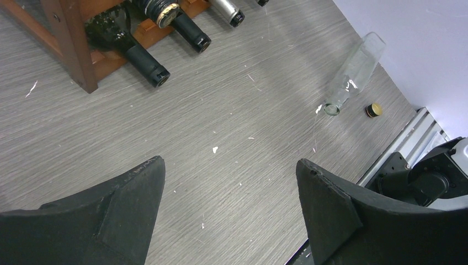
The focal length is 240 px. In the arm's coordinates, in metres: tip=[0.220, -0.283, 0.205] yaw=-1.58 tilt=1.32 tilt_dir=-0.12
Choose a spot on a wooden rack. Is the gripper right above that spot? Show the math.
Wooden rack: pixel (90, 66)
Going straight down, the gripper lands at: (177, 203)
Offset right in the picture ≈ -0.122 m
Offset up in the picture ≈ 0.137 m
Picture right, in the arm's axes = (cos(yaw), sin(yaw)) = (cos(-1.58), sin(-1.58)) = (-0.009, -1.000)
Picture up, in the arm's axes = (-sin(yaw), cos(yaw)) = (1.000, -0.009)
Move = offset right × picture right + offset up × picture up = -0.122 × (-0.009, -1.000) + 0.137 × (1.000, -0.009) = (0.138, 0.121) m
New position = tip + move = (0.220, -0.283) + (0.138, 0.121) = (0.358, -0.162) m
Length of the move = √(0.138² + 0.121²) = 0.184 m
Lined up (within 0.02 m)? 0.184 ≥ 0.02, so no
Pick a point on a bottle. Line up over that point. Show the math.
Bottle: pixel (346, 85)
Going straight down, the gripper lands at: (177, 203)
Offset right in the picture ≈ 0.287 m
Offset up in the picture ≈ 0.222 m
Picture right, in the arm's axes = (cos(yaw), sin(yaw)) = (cos(-1.58), sin(-1.58)) = (-0.009, -1.000)
Picture up, in the arm's axes = (-sin(yaw), cos(yaw)) = (1.000, -0.009)
Move = offset right × picture right + offset up × picture up = 0.287 × (-0.009, -1.000) + 0.222 × (1.000, -0.009) = (0.219, -0.289) m
New position = tip + move = (0.220, -0.283) + (0.219, -0.289) = (0.439, -0.572) m
Length of the move = √(0.219² + (-0.289)²) = 0.363 m
Already lined up (within 0.02 m)? 0.363 ≥ 0.02, so no
